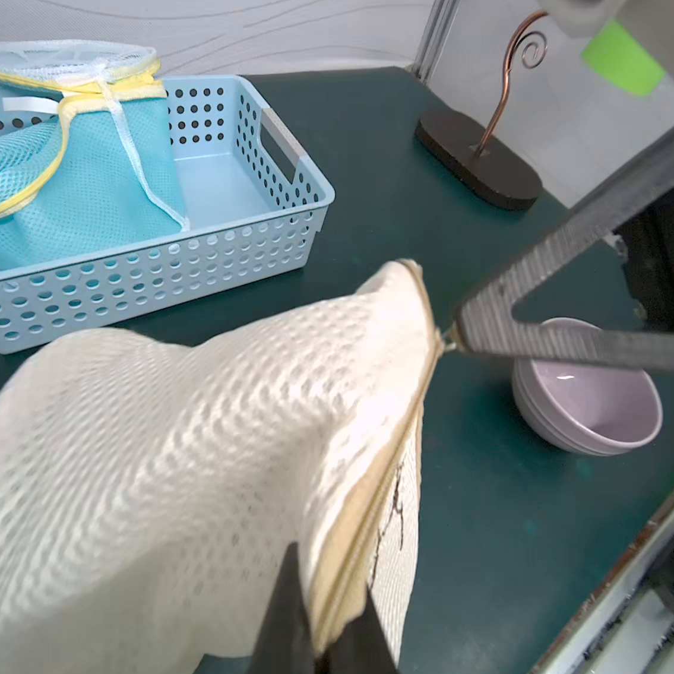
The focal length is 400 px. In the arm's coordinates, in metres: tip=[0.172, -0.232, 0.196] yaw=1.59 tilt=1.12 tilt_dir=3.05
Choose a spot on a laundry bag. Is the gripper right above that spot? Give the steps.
Laundry bag: at (61, 188)
Where the gripper would land: (321, 568)
Error right in the picture: about -0.171 m
Error up in the picture: about 0.242 m
Picture right, in the arm's axes = (cos(yaw), sin(yaw)) = (cos(1.59), sin(1.59)) = (-0.019, 1.000)
Picture up, in the arm's axes = (-sin(yaw), cos(yaw)) = (-1.000, -0.019)
Move = error right * picture right + error up * picture up = -0.171 * (-0.019, 1.000) + 0.242 * (-1.000, -0.019) = (-0.239, -0.176) m
New position = tip + move = (0.172, -0.232) + (-0.239, -0.176) = (-0.067, -0.408) m
Length of the move = sqrt((-0.239)^2 + (-0.176)^2) = 0.297 m
Lined up (within 0.02 m)? 0.297 >= 0.02, so no
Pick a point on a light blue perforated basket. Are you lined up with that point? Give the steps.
Light blue perforated basket: at (13, 304)
Where the gripper would land: (321, 568)
Error right in the picture: about -0.177 m
Error up in the picture: about 0.158 m
Picture right, in the arm's axes = (cos(yaw), sin(yaw)) = (cos(1.59), sin(1.59)) = (-0.019, 1.000)
Picture up, in the arm's axes = (-sin(yaw), cos(yaw)) = (-1.000, -0.019)
Move = error right * picture right + error up * picture up = -0.177 * (-0.019, 1.000) + 0.158 * (-1.000, -0.019) = (-0.155, -0.180) m
New position = tip + move = (0.172, -0.232) + (-0.155, -0.180) = (0.017, -0.412) m
Length of the move = sqrt((-0.155)^2 + (-0.180)^2) = 0.238 m
Lined up (within 0.02 m)? 0.238 >= 0.02, so no
